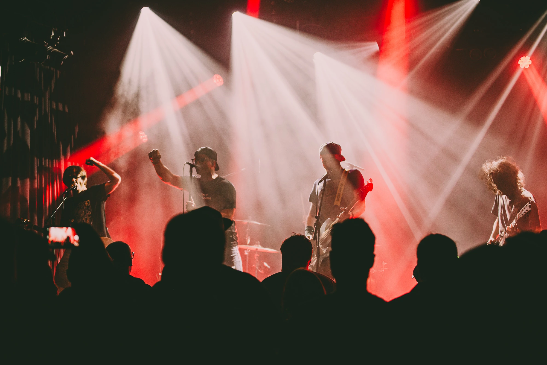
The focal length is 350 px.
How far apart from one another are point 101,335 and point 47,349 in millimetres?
194

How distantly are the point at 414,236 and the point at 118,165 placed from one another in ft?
20.6

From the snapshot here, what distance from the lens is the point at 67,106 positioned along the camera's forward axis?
6.56 meters

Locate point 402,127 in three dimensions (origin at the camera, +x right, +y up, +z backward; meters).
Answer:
(2.70, 1.15, -7.26)

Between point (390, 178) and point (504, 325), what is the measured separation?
252 inches

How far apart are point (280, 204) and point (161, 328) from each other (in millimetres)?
6643

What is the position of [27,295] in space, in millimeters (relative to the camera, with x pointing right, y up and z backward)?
(-894, -410, -1259)

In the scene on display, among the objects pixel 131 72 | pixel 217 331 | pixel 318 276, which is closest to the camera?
pixel 217 331

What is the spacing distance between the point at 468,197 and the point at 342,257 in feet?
21.8

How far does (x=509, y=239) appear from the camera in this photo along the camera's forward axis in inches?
46.5

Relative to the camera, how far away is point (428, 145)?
7.16 metres

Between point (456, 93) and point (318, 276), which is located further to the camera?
point (456, 93)

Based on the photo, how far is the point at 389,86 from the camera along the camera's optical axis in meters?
7.14

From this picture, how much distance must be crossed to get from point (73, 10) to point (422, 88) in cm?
672

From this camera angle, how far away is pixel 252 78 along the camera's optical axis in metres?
7.61

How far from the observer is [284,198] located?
775 centimetres

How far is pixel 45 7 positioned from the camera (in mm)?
5516

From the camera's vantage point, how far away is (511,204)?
13.3 feet

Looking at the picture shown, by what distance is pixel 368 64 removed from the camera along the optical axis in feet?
23.5

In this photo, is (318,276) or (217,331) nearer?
(217,331)

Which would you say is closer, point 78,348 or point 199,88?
point 78,348

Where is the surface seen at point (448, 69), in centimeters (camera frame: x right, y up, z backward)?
(343, 222, -677)

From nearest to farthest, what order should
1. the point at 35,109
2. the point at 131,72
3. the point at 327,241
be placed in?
the point at 327,241
the point at 35,109
the point at 131,72
